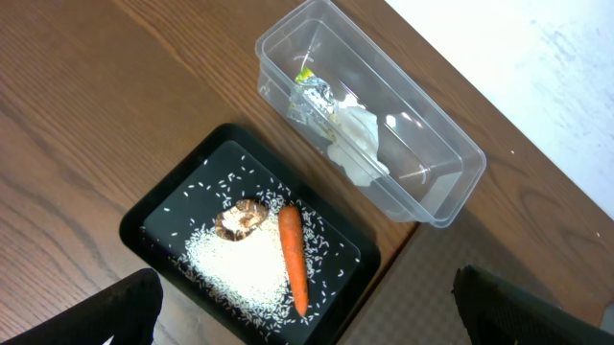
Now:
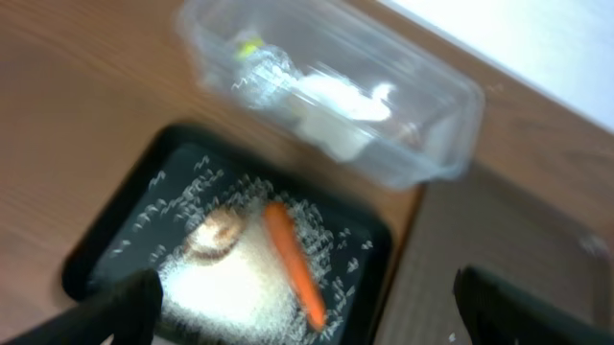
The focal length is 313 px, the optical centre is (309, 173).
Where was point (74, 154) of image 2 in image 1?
[147, 127]
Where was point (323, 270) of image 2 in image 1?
[317, 269]
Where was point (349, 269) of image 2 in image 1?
[339, 275]
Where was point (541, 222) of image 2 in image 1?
[515, 281]
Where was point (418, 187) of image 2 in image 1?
[413, 224]
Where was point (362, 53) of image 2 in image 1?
[397, 99]
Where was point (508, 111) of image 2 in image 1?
[517, 176]
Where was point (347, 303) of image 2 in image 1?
[328, 302]
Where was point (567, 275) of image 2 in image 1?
hidden
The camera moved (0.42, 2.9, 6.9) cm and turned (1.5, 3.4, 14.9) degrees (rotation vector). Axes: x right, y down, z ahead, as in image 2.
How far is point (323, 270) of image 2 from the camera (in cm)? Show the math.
Match in image 1: (317, 269)
Lens distortion: small
With the camera's turn undone = (317, 269) rotated by (-1.5, -3.4, -14.9) degrees = (324, 275)
Shift in y = 275 − 270 = 5 px, too small to triangulate
Depth by eye ≈ 34.1 cm
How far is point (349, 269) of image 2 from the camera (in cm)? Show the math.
Match in image 1: (339, 275)
Lens distortion: small
With the camera's turn undone = (339, 275) rotated by (-1.5, -3.4, -14.9) degrees = (347, 275)
Shift in y = 275 − 269 = 6 px, too small to triangulate
Depth by eye ≈ 35.0 cm
